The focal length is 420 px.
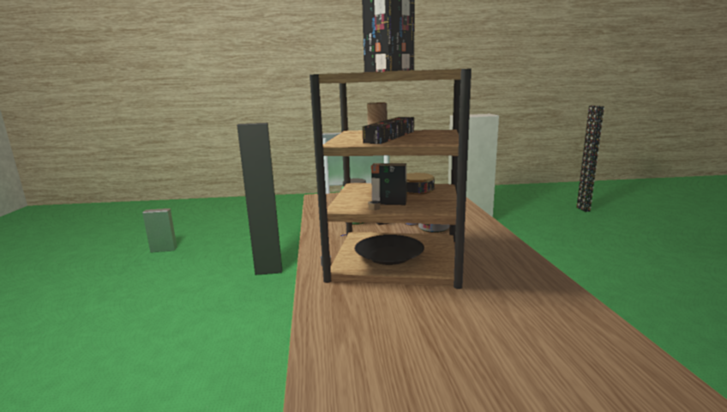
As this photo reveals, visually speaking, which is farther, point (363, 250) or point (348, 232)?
point (348, 232)

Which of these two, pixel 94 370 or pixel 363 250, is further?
pixel 94 370

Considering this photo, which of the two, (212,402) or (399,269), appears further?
(212,402)

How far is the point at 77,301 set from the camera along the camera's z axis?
2373mm

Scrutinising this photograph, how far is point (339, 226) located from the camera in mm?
1239

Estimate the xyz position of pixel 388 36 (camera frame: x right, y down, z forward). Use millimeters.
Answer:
(48, -320, 786)

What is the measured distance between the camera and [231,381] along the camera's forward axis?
1.698 meters

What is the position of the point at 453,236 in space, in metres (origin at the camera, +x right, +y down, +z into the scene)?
(0.237, 0.080, 1.088)

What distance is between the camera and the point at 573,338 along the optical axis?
682mm

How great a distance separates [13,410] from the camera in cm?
158.3

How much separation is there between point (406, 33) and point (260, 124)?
1677 millimetres

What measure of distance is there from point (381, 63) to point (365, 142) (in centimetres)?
15.5

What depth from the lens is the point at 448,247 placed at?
101.3 centimetres

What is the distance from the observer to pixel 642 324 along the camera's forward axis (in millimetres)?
1987

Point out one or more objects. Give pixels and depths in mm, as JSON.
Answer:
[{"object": "box", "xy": [389, 183], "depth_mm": 884}, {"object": "plate", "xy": [389, 249], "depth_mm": 1005}, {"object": "can", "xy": [420, 183], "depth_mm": 959}]

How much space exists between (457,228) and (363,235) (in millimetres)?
348

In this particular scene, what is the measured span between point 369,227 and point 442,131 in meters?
0.377

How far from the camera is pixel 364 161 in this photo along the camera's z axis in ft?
8.495
